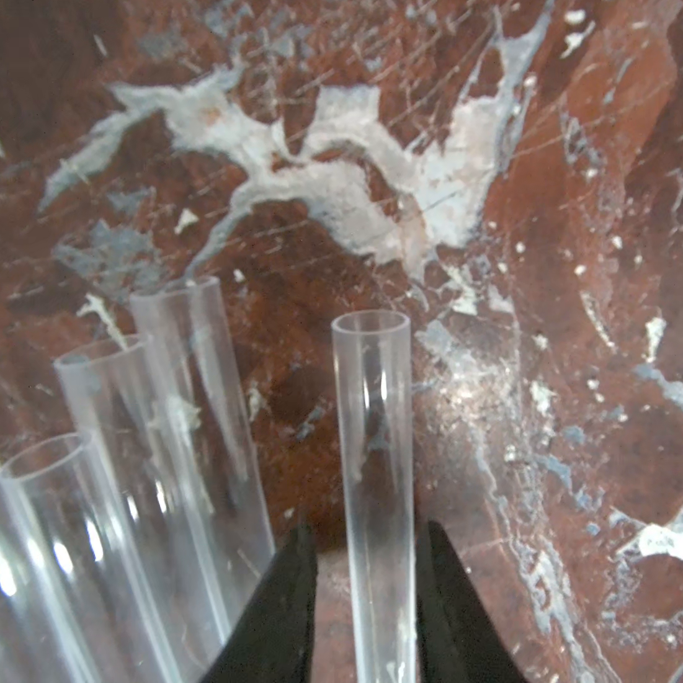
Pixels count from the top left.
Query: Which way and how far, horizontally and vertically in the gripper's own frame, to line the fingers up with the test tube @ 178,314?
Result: Left 0.038 metres, up 0.049 metres
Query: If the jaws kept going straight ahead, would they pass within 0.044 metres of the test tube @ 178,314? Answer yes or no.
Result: No
